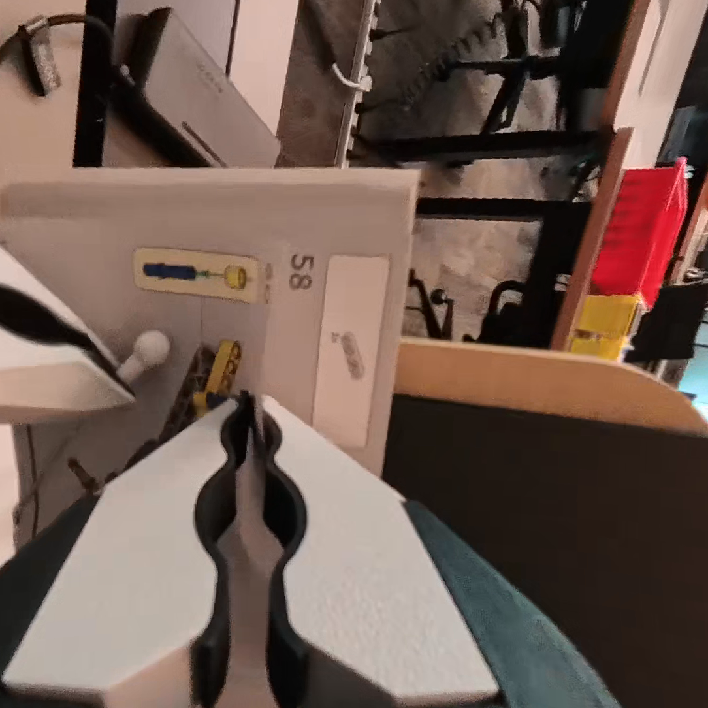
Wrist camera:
How far does the spot at pixel (0, 240) lie from the point of view of this shot? Use cm.
about 16.0 cm

Give me the range from the camera to the spot at pixel (285, 346). Use cm.
about 15.0 cm

Give me the depth of the spot at pixel (585, 258). Use cm.
about 138.3 cm

